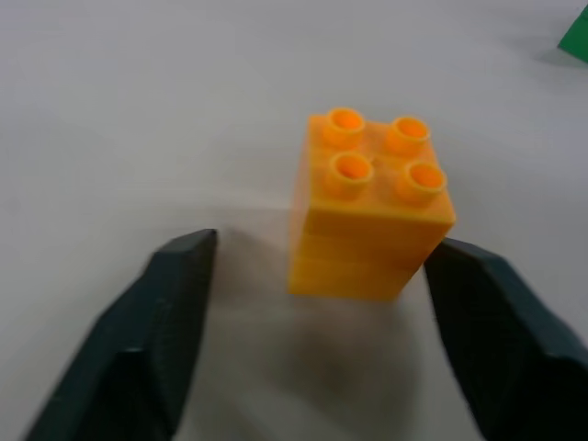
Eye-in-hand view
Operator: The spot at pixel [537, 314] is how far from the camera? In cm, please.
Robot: 6.2
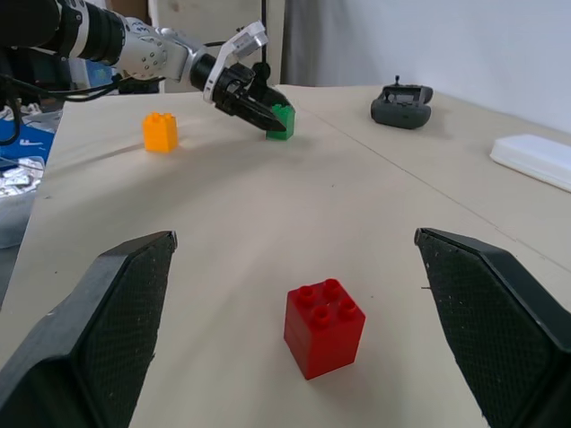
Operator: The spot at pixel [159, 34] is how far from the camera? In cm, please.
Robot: 42.4
